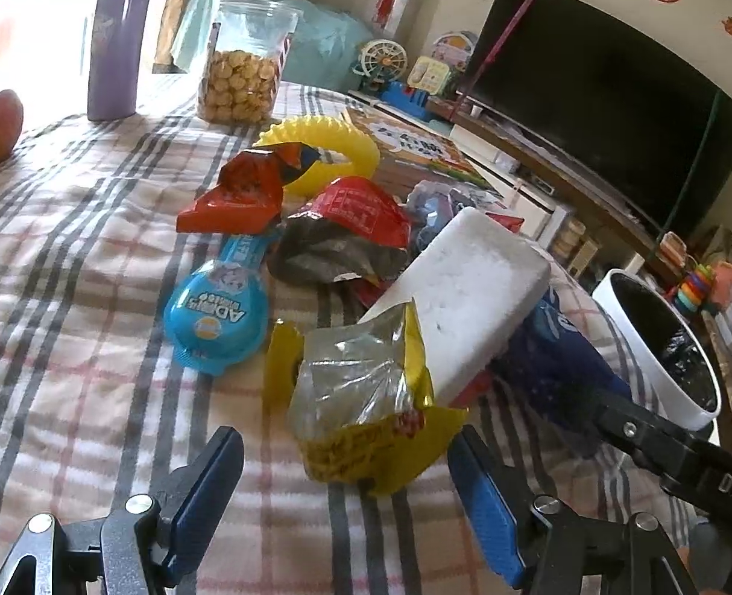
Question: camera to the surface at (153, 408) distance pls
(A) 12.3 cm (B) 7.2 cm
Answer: (A) 12.3 cm

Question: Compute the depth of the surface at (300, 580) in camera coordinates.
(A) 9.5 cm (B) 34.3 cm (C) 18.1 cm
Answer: (A) 9.5 cm

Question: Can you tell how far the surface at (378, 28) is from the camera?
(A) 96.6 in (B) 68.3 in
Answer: (B) 68.3 in

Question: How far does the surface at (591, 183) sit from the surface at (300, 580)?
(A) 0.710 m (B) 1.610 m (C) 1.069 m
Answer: (B) 1.610 m

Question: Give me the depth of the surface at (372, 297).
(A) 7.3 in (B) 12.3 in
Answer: (A) 7.3 in

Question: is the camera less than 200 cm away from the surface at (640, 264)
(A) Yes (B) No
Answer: (A) Yes

